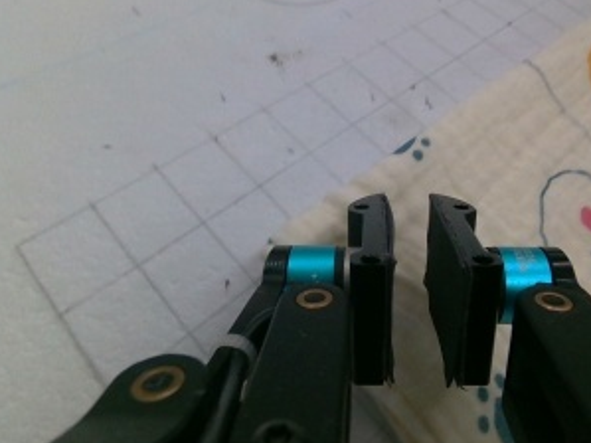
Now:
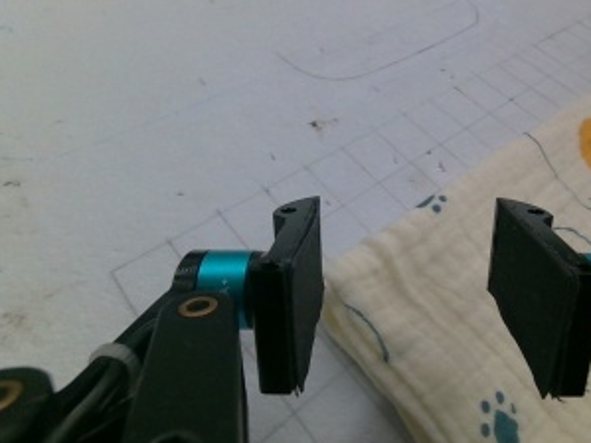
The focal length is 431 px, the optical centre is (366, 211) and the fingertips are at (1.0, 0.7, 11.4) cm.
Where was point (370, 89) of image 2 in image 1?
[341, 16]
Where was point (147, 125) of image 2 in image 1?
[65, 65]
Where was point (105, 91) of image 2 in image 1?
[10, 24]
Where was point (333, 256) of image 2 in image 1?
[292, 216]
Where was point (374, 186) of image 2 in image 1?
[347, 129]
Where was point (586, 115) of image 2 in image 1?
out of view
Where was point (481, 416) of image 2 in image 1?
[477, 407]
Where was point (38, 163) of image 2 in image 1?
out of view
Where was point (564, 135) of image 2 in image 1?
[571, 62]
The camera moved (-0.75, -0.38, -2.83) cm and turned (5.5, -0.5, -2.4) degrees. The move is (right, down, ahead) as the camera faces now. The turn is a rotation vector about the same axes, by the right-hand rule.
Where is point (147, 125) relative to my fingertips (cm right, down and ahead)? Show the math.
In image 1: (65, 65)
Lens distortion: small
With the camera's turn undone = (65, 65) rotated by (-5.5, 0.5, 2.4) degrees = (84, 99)
Disparity in x = 84 - 147 = -63 px
Pixels from centre = 84 - 366 = -282 px
Depth = (focal length · move right - pixels from centre · move ahead) / disparity = (431 · (-0.75) - (-282) · (-2.83)) / (-63) = (-323.25 - 798.06) / (-63) = -1121.31 / (-63) = 17.8 cm
Right of the camera = (x - centre x) · depth / focal length = (147 - 366) · 17.8 / 431 = -9.0 cm
Down from the camera = (y - centre y) · depth / focal length = (125 - 211) · 17.8 / 431 = -3.6 cm
Offset = (right, down, depth) - fingertips = (-9.0, -3.6, 17.8) - (1.0, 0.7, 11.4) = (-10.0, -4.3, 6.4) cm
Between the fingers? no
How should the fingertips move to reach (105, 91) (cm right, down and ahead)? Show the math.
In image 1: (10, 24)
Lens distortion: small
With the camera's turn undone = (10, 24) rotated by (-5.5, 0.5, 2.4) degrees = (36, 59)
Disparity in x = 36 - 105 = -69 px
Pixels from centre = 36 - 366 = -330 px
Depth = (focal length · move right - pixels from centre · move ahead) / disparity = (431 · (-0.75) - (-330) · (-2.83)) / (-69) = (-323.25 - 933.9) / (-69) = -1257.15 / (-69) = 18.2 cm
Right of the camera = (x - centre x) · depth / focal length = (105 - 366) · 18.2 / 431 = -11.0 cm
Down from the camera = (y - centre y) · depth / focal length = (91 - 211) · 18.2 / 431 = -5.1 cm
Offset = (right, down, depth) - fingertips = (-11.0, -5.1, 18.2) - (1.0, 0.7, 11.4) = (-12.0, -5.8, 6.8) cm
Between the fingers? no
